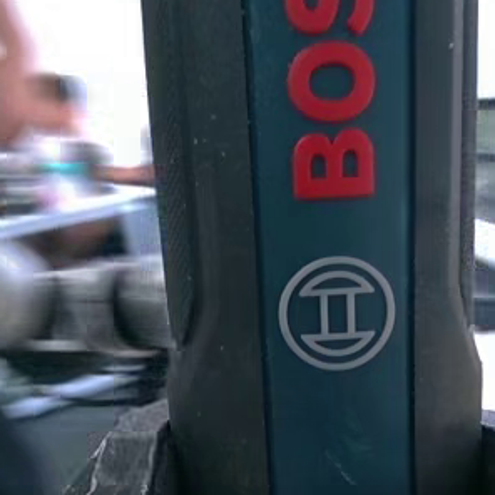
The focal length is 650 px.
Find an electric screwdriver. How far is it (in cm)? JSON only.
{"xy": [313, 71], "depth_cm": 6.0}
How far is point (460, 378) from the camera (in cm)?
7.1
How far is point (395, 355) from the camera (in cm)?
6.7
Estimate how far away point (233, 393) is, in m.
0.068
